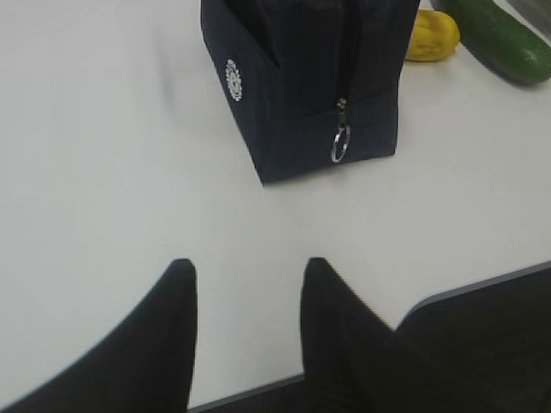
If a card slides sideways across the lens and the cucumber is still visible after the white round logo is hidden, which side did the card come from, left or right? left
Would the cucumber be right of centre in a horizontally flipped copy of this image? no
